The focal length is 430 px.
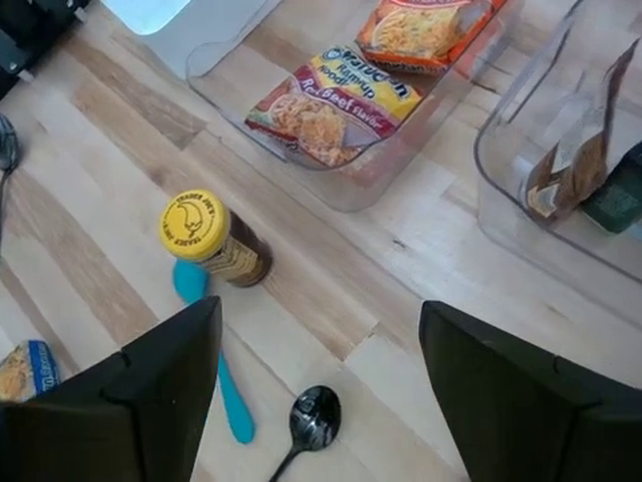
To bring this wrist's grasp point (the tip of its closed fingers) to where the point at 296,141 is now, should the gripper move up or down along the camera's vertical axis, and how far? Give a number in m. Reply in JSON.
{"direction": "up", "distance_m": 0.102}

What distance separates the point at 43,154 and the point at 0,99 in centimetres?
13.6

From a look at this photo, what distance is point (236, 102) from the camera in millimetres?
446

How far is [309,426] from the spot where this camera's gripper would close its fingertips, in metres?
0.23

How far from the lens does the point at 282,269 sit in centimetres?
37.8

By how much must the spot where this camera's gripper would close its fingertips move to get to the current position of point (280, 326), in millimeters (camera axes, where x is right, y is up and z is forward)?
(-36, -52, 254)

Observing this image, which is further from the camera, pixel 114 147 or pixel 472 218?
pixel 114 147

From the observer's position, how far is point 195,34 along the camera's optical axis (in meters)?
0.42

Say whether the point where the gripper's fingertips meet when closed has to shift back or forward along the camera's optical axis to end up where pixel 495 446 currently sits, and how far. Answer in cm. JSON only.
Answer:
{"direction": "back", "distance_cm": 3.3}

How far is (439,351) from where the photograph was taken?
0.10 metres

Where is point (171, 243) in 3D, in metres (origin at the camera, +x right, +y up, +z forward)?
(-0.100, -0.001, 0.284)

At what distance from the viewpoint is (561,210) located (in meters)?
0.29

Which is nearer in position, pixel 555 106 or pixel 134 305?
pixel 555 106

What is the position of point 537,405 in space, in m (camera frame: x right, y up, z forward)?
(0.032, -0.024, 0.067)

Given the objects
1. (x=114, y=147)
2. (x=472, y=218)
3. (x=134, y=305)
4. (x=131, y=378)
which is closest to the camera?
(x=131, y=378)

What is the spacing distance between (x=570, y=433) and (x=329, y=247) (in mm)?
316

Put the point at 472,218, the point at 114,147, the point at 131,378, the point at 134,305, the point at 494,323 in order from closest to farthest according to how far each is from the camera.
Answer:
the point at 131,378 < the point at 494,323 < the point at 472,218 < the point at 134,305 < the point at 114,147

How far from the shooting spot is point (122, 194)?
443 mm

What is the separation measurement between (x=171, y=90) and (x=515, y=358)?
482 millimetres

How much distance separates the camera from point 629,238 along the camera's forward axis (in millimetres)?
328

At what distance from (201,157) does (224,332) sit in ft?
0.59

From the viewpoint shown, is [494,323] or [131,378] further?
[494,323]

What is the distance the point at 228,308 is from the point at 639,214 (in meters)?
0.31

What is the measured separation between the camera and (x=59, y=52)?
539mm

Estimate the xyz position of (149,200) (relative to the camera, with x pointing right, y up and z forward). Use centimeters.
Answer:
(-17.7, 4.2, 43.4)

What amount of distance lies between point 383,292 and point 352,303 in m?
0.03

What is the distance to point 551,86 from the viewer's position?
14.80 inches
